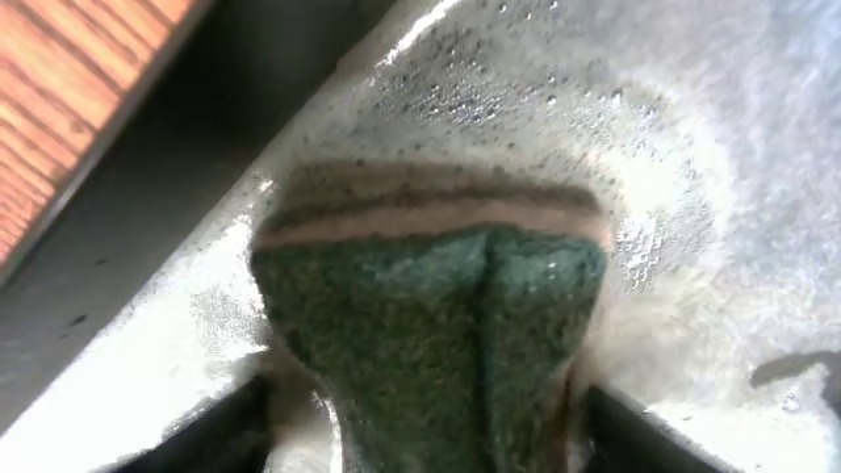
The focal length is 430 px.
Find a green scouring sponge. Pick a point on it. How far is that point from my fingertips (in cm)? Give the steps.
Where the fingertips would meet: at (417, 388), depth: about 9.5 cm
Green scouring sponge: at (430, 296), depth: about 6.6 cm
Ahead = object depth - fingertip depth = 6.6 - 9.5 = -2.9 cm
Right of the fingertips: about 0.2 cm
Down from the fingertips: about -2.5 cm
Total distance = sqrt(ahead^2 + right^2 + down^2) = sqrt((-2.9)^2 + 0.2^2 + (-2.5)^2) = 3.8 cm
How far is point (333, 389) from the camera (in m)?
0.075
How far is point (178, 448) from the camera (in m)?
0.059
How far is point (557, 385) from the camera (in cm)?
7.5
